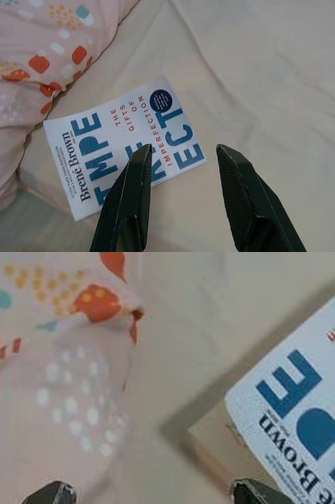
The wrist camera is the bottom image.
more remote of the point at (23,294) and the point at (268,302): The point at (268,302).
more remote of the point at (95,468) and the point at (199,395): The point at (199,395).
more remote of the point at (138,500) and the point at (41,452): The point at (138,500).
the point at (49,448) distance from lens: 238mm.
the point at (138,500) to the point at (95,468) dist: 80mm.
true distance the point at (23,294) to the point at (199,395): 142mm.
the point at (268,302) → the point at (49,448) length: 214mm.
